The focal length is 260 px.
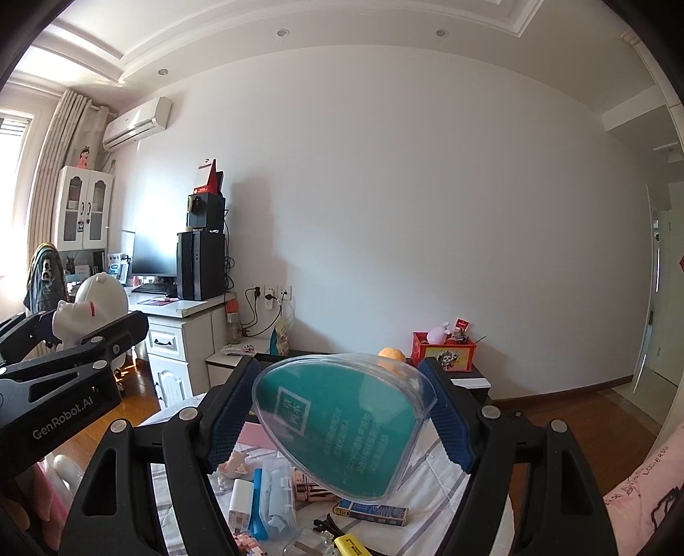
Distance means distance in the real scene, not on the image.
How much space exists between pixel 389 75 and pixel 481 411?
1.99m

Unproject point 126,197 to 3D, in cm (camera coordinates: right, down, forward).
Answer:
(-181.6, -82.0, 161.5)

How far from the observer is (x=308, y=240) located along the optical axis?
1497 mm

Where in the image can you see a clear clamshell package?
(342, 428)

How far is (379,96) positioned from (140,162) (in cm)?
196.8

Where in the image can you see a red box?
(443, 353)

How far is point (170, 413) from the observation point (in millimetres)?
365

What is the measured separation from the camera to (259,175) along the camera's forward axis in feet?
4.87

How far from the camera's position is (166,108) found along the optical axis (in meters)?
1.45

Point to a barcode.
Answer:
(353,548)

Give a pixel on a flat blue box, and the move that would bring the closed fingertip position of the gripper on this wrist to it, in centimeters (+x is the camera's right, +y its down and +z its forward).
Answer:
(372,511), offset (3.8, 20.5, 8.6)

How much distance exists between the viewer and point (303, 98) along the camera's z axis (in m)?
1.40

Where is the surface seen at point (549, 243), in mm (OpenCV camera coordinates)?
(1450, -335, 1342)

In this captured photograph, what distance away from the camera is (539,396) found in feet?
4.79

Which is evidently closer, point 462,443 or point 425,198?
point 462,443

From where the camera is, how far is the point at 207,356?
4.115 ft

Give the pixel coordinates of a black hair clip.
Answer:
(327, 526)

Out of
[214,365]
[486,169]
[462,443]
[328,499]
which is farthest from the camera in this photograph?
[486,169]

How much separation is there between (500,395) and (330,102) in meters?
2.30

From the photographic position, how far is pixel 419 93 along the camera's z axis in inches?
51.79

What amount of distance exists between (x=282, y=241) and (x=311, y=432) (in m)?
1.51

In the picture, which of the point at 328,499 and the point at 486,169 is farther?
the point at 486,169
